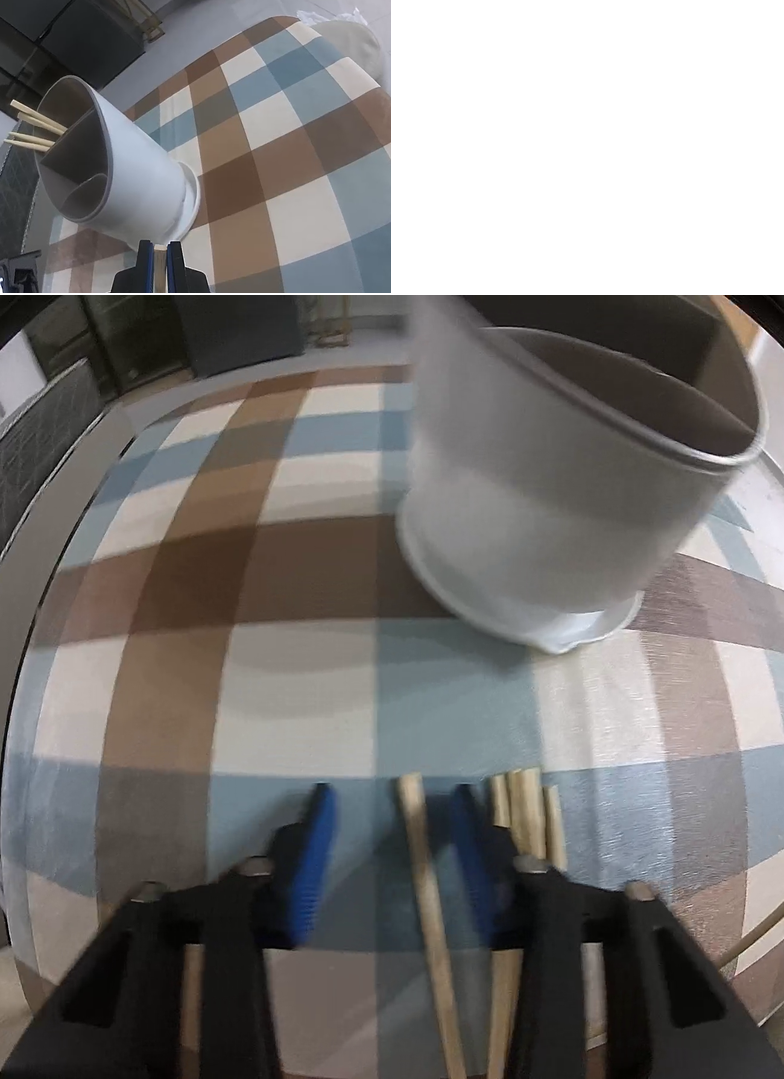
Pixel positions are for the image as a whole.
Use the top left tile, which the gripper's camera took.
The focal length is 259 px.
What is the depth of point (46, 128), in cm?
25.1
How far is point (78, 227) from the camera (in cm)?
42.5
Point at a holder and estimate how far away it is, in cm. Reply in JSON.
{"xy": [120, 175], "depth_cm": 19.9}
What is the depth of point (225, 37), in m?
1.098
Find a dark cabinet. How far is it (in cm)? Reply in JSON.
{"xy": [6, 16], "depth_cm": 125.9}
